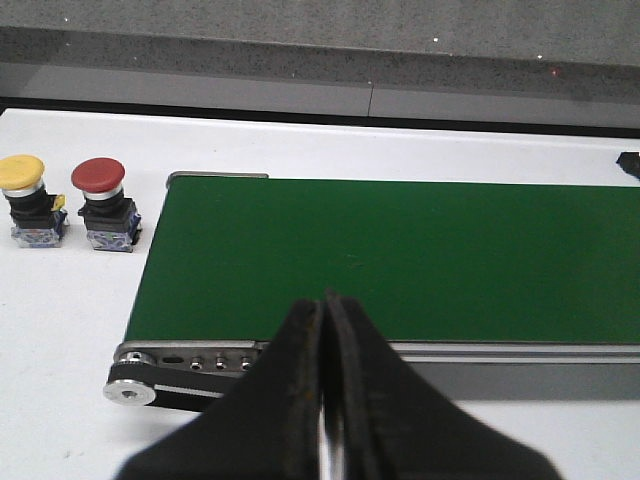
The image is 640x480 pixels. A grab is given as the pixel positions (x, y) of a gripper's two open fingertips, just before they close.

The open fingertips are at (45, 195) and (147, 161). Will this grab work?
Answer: No

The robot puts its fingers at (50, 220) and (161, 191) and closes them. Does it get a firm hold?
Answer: Yes

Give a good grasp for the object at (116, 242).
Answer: [[66, 211], [144, 191]]

